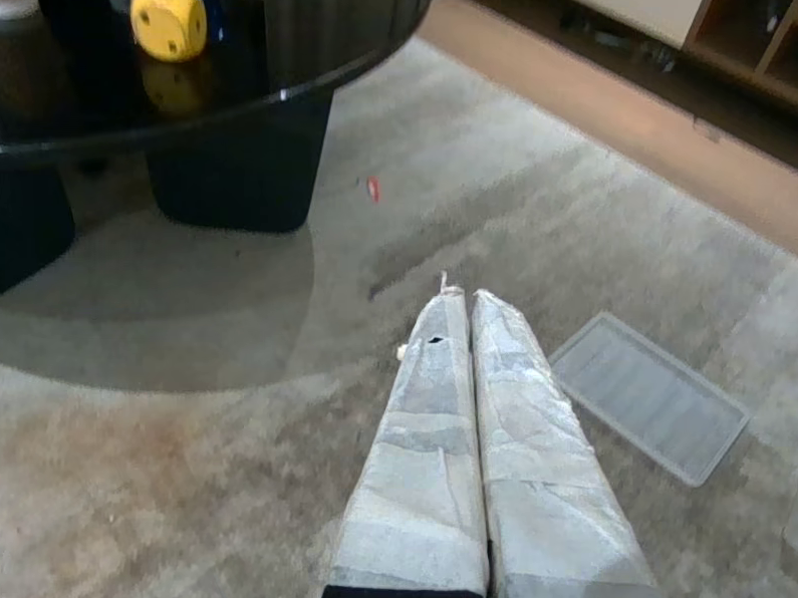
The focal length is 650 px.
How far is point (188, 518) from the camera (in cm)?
75.4
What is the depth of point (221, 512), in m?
0.764
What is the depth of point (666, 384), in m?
0.970
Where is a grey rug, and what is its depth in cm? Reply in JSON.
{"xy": [63, 465], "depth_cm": 77.8}
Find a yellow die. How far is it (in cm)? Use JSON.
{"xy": [170, 16], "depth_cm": 54.6}
